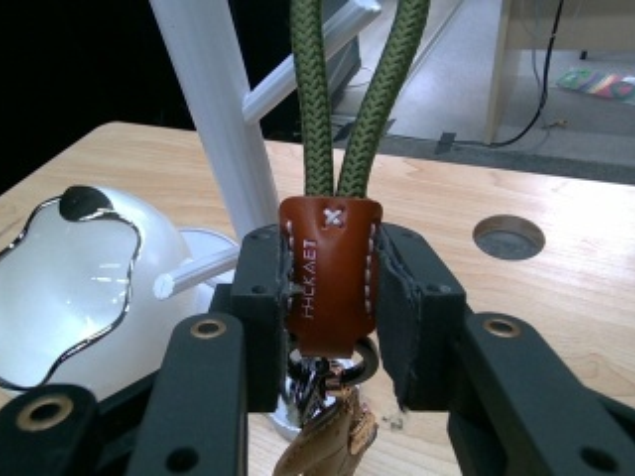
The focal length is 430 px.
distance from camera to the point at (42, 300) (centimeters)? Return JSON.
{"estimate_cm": 28.9}
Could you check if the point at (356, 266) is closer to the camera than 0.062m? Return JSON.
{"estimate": false}
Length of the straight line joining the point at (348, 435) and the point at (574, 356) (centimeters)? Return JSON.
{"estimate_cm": 21.1}
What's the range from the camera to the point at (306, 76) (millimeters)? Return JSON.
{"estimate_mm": 100}
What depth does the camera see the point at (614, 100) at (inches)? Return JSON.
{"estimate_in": 61.3}
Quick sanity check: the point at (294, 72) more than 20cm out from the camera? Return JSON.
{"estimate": false}
